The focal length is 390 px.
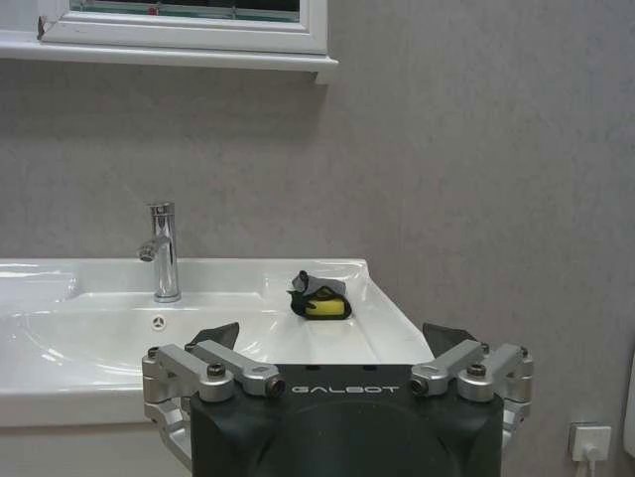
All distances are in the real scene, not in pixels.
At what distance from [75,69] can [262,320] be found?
0.607 metres

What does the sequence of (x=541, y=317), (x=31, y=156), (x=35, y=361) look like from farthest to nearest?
(x=541, y=317) > (x=31, y=156) > (x=35, y=361)

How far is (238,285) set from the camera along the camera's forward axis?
805mm

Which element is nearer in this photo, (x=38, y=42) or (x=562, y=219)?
(x=38, y=42)

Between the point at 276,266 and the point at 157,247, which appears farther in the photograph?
the point at 276,266

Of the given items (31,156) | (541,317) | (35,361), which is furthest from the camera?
(541,317)

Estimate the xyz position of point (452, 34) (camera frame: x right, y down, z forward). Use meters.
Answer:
(0.294, -0.433, 0.806)

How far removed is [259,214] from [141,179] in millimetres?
249

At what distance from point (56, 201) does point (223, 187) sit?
33.8cm

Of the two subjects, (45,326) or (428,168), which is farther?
(428,168)

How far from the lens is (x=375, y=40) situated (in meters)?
0.794

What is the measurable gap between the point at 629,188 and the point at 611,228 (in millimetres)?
97

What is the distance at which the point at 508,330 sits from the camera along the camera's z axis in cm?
90.7

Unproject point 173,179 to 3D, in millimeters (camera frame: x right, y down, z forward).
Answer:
(-286, -127, 796)

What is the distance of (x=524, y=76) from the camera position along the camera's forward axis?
831 mm

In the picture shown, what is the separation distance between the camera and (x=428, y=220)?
85.7cm

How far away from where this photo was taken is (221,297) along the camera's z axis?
2.558 ft

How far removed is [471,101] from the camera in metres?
0.829

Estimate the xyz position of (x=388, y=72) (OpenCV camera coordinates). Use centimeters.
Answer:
(15.8, -35.3, 80.5)

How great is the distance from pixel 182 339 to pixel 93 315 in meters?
0.166

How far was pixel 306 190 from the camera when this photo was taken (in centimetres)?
82.4

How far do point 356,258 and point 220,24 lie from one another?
20.46 inches

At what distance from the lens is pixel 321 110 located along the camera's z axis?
80.4cm
